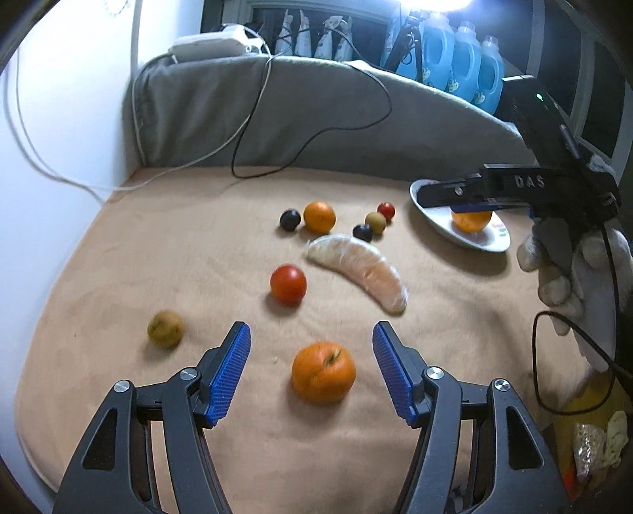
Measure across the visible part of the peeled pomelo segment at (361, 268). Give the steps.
Real span ~ 3.8 cm
Edge pixels: (353, 281), (375, 247)
Span in the image = sqrt((375 - 353)**2 + (281 - 247)**2) = 40 px
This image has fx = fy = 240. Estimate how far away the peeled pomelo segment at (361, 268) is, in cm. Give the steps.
Distance = focal length * real span / span in the image = 240 * 3.8 / 40 = 22.8 cm
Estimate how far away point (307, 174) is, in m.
0.37
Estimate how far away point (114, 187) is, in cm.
28.1
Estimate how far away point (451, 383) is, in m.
0.06
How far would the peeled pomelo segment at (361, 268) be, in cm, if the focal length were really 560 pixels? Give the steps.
Distance = focal length * real span / span in the image = 560 * 3.8 / 40 = 53.2 cm
